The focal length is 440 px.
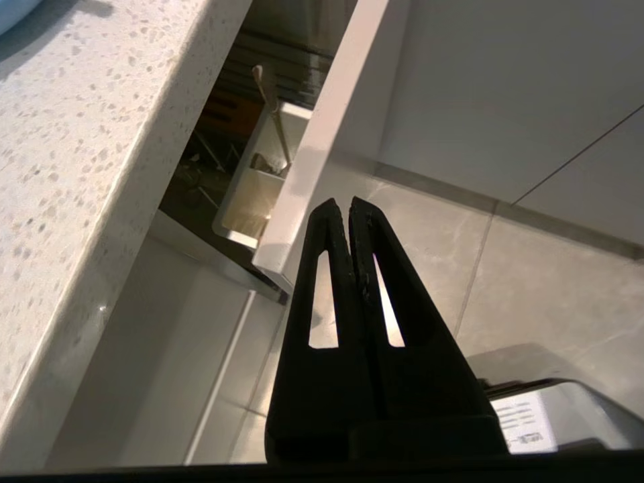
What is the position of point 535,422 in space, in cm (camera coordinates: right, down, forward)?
(33.1, 28.2, 67.5)

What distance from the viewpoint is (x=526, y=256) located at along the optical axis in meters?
0.983

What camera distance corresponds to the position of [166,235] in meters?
0.333

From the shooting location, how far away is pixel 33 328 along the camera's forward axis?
0.164 meters

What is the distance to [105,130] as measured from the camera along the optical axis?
0.597 ft

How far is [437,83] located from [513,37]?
0.130 m

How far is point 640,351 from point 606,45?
747 millimetres

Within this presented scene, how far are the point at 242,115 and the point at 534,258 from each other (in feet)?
2.518

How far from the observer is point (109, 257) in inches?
7.26

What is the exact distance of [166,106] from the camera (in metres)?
0.188

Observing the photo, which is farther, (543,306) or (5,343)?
(543,306)

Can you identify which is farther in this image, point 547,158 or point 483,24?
point 547,158

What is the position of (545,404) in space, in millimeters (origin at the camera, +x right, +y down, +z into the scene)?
(352, 258, 689)

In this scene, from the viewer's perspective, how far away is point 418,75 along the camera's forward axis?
60.3 centimetres

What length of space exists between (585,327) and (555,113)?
559mm

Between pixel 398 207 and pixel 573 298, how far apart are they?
0.431 meters

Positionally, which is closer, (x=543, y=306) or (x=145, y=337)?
(x=145, y=337)

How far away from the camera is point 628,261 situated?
95.9 cm

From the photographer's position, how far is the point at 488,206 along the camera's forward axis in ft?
3.312

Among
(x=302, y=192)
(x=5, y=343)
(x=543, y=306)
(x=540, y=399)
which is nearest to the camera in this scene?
(x=5, y=343)

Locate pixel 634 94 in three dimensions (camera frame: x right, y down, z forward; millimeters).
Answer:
(378, -178, 536)

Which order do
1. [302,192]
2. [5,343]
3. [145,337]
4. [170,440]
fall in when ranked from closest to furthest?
1. [5,343]
2. [302,192]
3. [145,337]
4. [170,440]

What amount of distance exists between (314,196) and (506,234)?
0.854 meters
